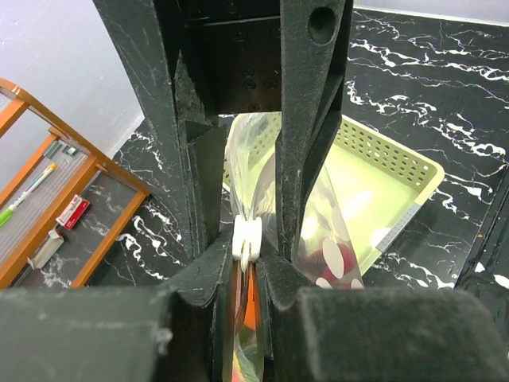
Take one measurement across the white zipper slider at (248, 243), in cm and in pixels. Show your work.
Physical size ≈ 1.1 cm
Opposite edges: (232, 242), (260, 245)
Size in the image = √((260 - 232)² + (245 - 242)²) = 28 px
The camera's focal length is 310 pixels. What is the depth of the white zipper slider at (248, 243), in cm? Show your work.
Depth = focal length × physical size / size in the image = 310 × 1.1 / 28 = 12.2 cm
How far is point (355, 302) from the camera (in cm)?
3.2
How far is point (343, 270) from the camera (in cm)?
22.5
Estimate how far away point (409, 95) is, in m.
0.566
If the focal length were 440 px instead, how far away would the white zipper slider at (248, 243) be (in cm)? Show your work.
Depth = focal length × physical size / size in the image = 440 × 1.1 / 28 = 17.3 cm
